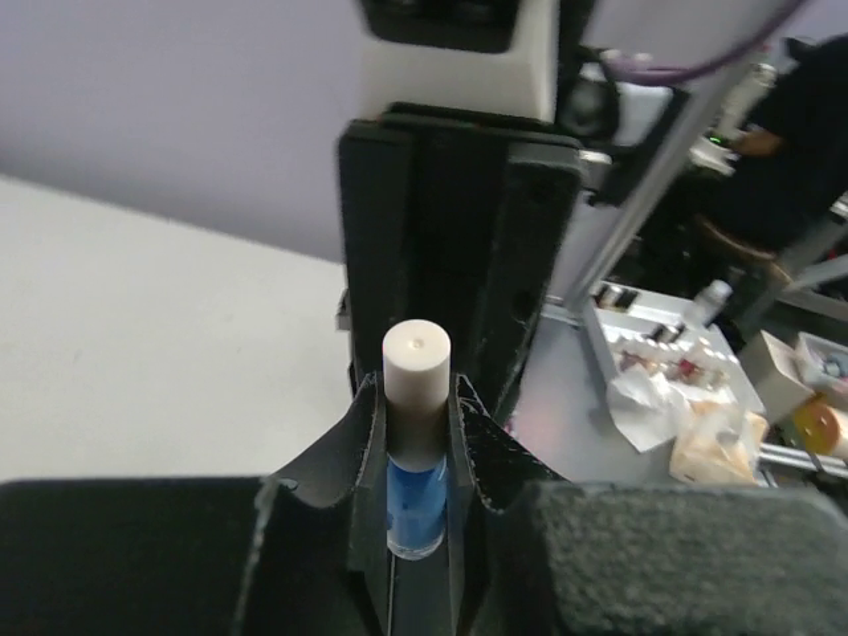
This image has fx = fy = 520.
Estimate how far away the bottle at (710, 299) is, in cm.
87.3
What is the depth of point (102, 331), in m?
0.602
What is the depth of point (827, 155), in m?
1.492
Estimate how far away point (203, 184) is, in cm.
79.1
